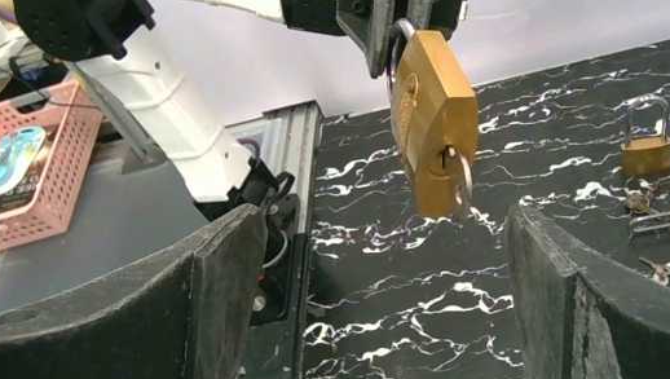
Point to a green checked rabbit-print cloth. No green checked rabbit-print cloth visible
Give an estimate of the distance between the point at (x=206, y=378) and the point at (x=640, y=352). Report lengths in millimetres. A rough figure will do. 79 mm
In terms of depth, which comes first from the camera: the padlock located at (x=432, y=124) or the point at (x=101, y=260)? The padlock located at (x=432, y=124)
